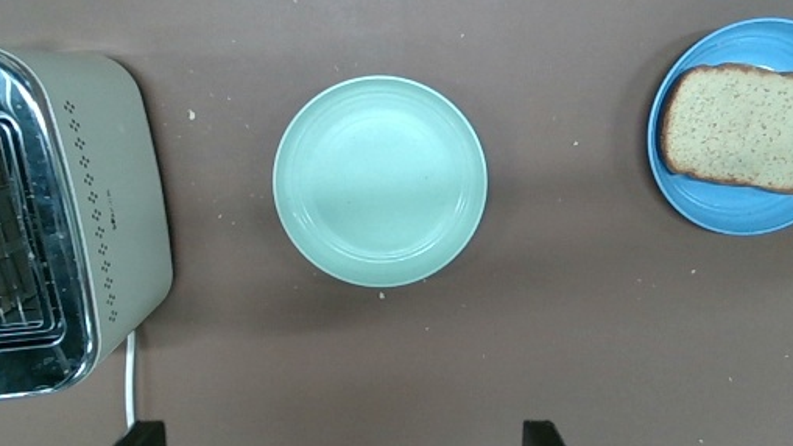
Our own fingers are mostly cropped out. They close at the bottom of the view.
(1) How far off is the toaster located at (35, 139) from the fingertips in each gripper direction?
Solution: left 0.223 meters; up 0.085 meters; forward 0.242 meters
